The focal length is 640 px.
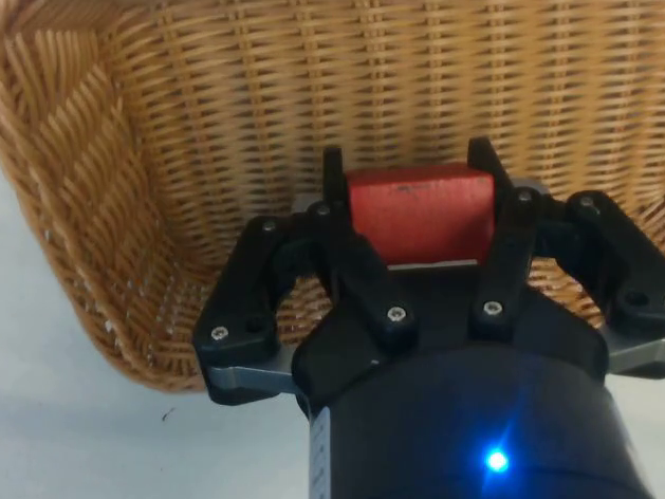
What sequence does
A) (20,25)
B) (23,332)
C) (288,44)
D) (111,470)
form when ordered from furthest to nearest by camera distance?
(111,470)
(23,332)
(288,44)
(20,25)

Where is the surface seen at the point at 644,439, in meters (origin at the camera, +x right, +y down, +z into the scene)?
(0.226, 0.138, 0.468)

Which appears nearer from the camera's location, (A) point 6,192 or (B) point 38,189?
(B) point 38,189

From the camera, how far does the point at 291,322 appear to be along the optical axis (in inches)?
11.99

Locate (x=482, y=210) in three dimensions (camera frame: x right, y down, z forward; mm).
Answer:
(45, -12, 193)

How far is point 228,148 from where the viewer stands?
27.7cm

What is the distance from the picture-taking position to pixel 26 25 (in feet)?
0.658

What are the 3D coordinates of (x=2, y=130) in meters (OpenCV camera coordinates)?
(-0.107, -0.039, 0.211)

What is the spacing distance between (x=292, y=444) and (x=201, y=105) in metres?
0.265

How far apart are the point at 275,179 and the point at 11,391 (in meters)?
0.224

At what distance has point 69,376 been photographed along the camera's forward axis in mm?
381

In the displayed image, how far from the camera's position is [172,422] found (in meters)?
0.416

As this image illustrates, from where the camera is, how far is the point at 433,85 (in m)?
0.264

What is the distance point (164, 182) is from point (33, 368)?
16.5cm

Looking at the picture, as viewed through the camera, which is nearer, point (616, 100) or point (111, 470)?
point (616, 100)

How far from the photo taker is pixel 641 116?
0.924 ft

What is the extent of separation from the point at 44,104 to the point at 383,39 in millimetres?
125

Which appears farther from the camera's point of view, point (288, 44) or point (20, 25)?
point (288, 44)

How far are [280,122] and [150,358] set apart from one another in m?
0.120

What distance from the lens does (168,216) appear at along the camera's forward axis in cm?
29.7

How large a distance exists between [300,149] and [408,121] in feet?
0.157

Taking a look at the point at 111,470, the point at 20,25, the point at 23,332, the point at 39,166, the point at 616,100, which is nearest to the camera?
the point at 20,25

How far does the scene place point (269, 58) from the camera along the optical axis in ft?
0.836
